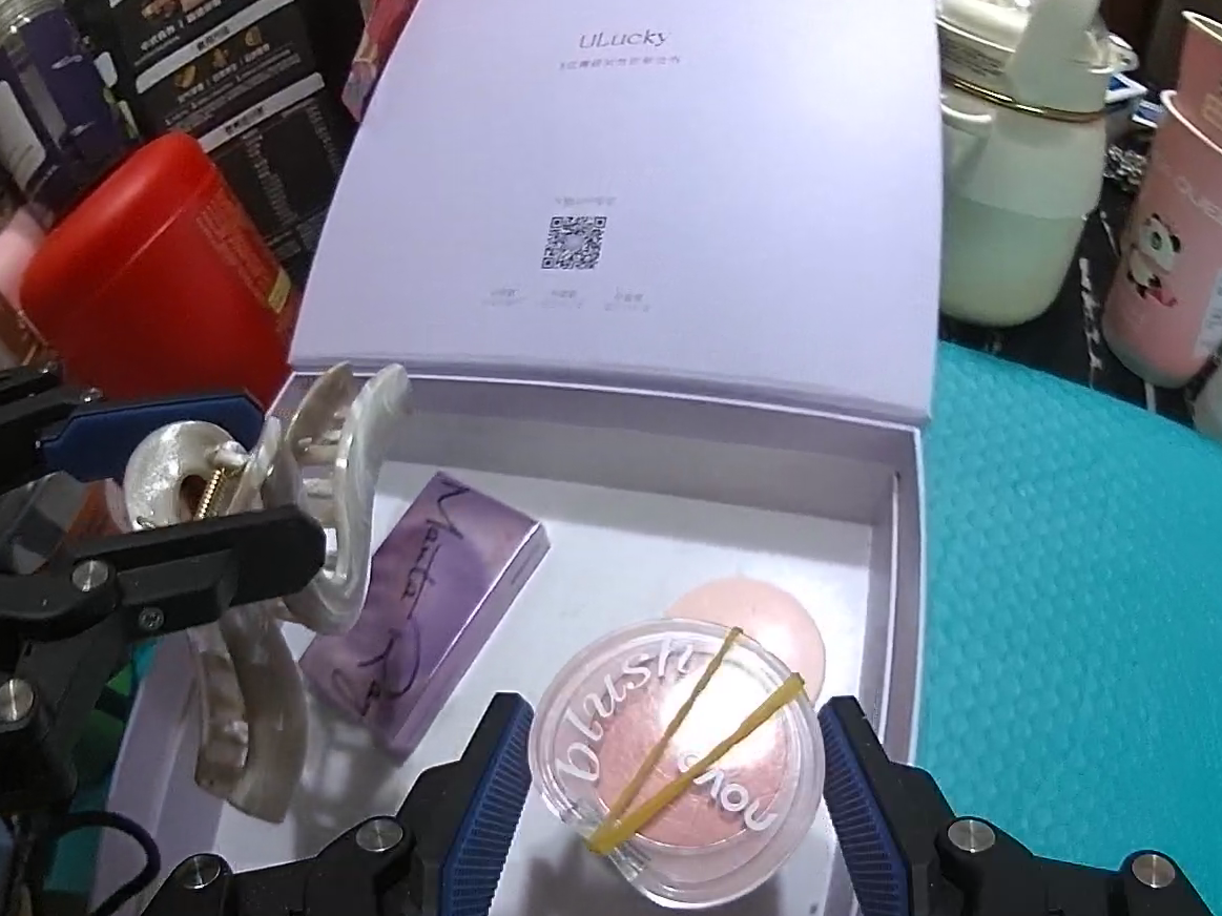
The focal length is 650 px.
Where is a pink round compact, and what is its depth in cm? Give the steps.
Position in the image: (774, 624)
Opposite edges: (699, 586), (826, 662)
Apparent size = √((826 − 699)² + (662 − 586)²) = 148 px
True size ≈ 4.3 cm
Depth = focal length × true size ÷ apparent size = 650 × 4.3 ÷ 148 = 18.9 cm
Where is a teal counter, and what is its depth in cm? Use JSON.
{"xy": [1163, 619], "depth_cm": 18.7}
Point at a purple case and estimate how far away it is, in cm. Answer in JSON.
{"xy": [438, 603], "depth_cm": 20.2}
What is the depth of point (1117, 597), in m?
0.194
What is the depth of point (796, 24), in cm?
17.3
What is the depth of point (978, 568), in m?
0.207
